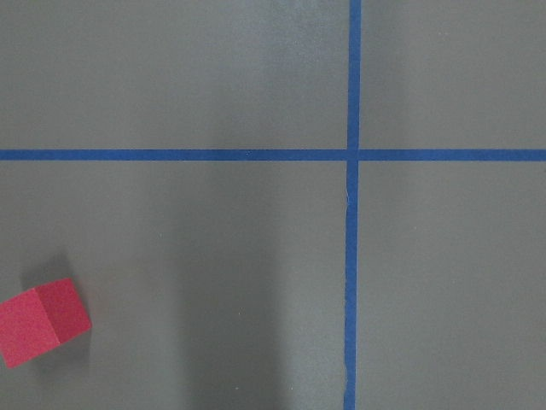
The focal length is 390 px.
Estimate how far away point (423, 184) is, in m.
0.340
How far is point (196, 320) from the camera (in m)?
0.355
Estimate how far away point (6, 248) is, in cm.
36.8
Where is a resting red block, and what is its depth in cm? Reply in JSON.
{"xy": [44, 316], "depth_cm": 31.2}
